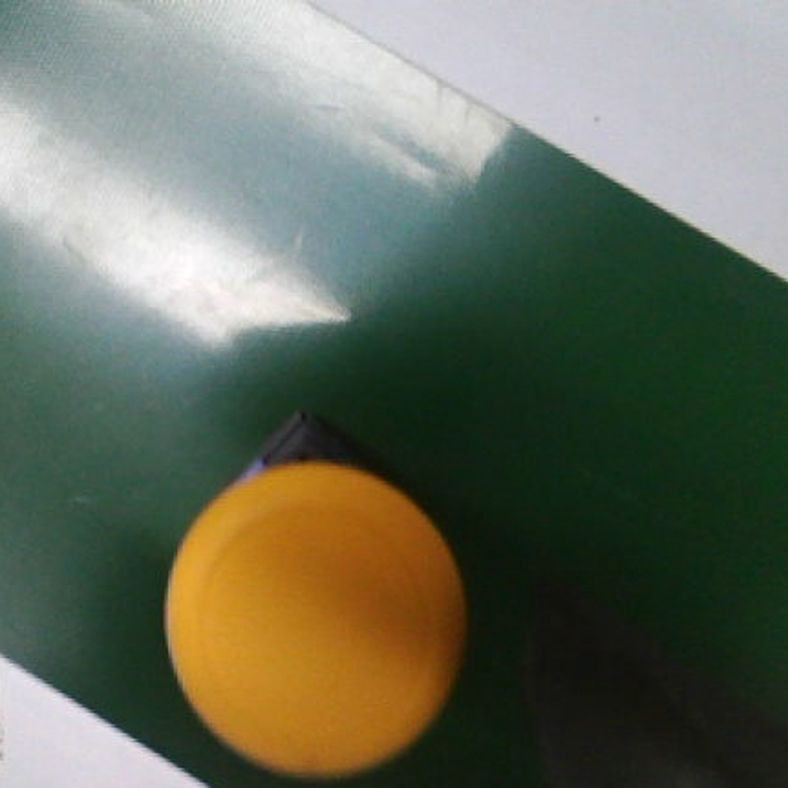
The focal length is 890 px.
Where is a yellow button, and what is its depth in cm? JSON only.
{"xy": [317, 607], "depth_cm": 10.8}
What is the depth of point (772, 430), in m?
0.178
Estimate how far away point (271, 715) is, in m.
0.107
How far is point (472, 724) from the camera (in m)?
0.188
